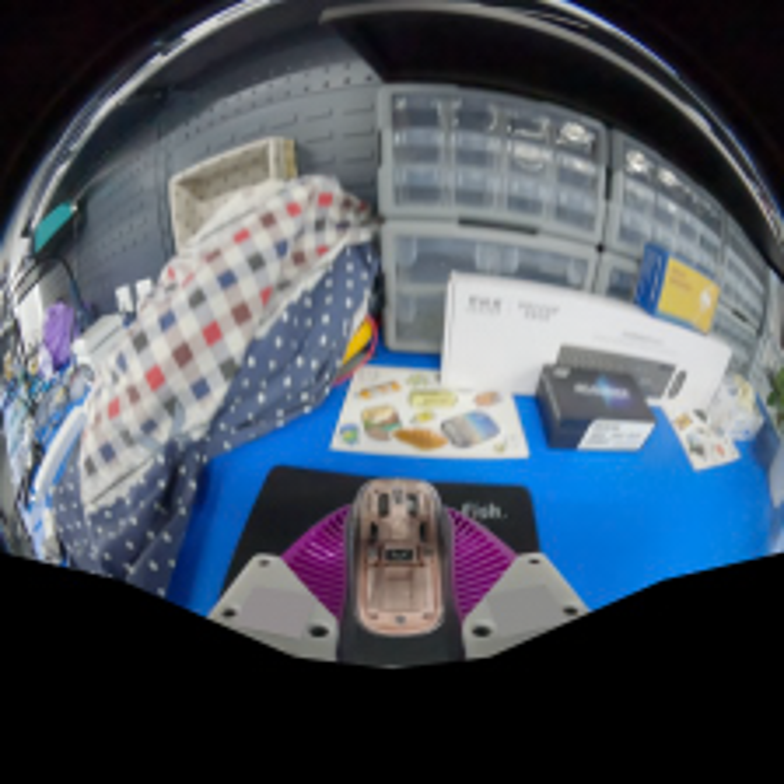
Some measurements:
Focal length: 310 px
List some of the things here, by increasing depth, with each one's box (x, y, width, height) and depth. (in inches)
1. checkered cloth: [80, 178, 291, 336]; 9.5 in
2. black mouse pad: [224, 466, 315, 122]; 10.5 in
3. small black box: [536, 364, 118, 88]; 11.0 in
4. clear plastic drawer cabinet: [595, 252, 45, 49]; 12.2 in
5. blue polka dot cloth: [52, 245, 326, 350]; 12.4 in
6. white keyboard box: [441, 273, 291, 140]; 13.2 in
7. clear plastic drawer cabinet: [382, 220, 216, 134]; 14.0 in
8. sticker sheet: [332, 368, 196, 90]; 14.3 in
9. beige woven basket: [168, 136, 130, 116]; 16.8 in

